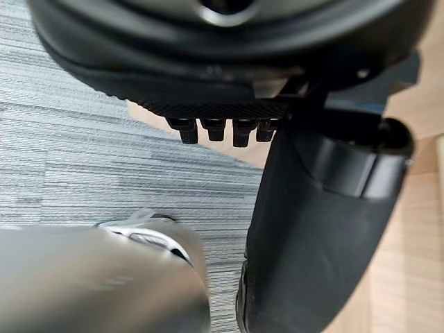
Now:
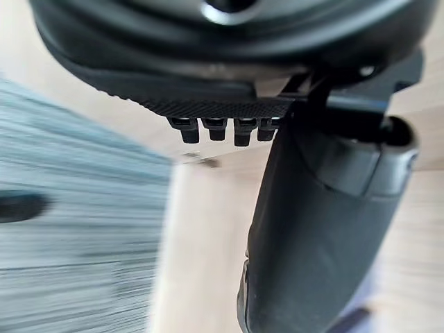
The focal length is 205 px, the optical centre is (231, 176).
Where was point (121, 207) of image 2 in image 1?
[230, 220]
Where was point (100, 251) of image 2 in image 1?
[217, 261]
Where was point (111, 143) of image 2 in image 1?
[215, 162]
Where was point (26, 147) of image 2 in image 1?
[155, 175]
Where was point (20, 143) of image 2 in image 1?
[151, 173]
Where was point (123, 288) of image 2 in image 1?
hidden
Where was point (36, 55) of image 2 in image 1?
hidden
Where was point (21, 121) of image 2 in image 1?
[150, 154]
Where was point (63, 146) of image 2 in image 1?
[181, 170]
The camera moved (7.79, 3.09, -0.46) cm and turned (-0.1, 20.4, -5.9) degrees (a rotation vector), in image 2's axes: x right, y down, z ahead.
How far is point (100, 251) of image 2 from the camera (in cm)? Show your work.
Same point in image 1: (217, 261)
Lens distortion: small
With the camera's turn undone = (217, 261) rotated by (0.1, -20.4, 5.9) degrees = (129, 263)
Shift in x = 129 - 100 = 29 px
Pixels from centre = 129 - 231 = -102 px
Depth = (focal length · move right - pixels from centre · move ahead) / shift = (205 · 7.79 - (-102) · (-0.46)) / 29 = (1596.95 - 46.92) / 29 = 1550.03 / 29 = 53.4 cm
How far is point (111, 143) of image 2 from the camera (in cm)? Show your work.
Same point in image 1: (215, 162)
Lens distortion: small
With the camera's turn undone = (215, 162) rotated by (0.1, -20.4, 5.9) degrees = (138, 154)
Shift in x = 138 - 111 = 27 px
Pixels from centre = 138 - 231 = -93 px
Depth = (focal length · move right - pixels from centre · move ahead) / shift = (205 · 7.79 - (-93) · (-0.46)) / 27 = (1596.95 - 42.78) / 27 = 1554.17 / 27 = 57.6 cm
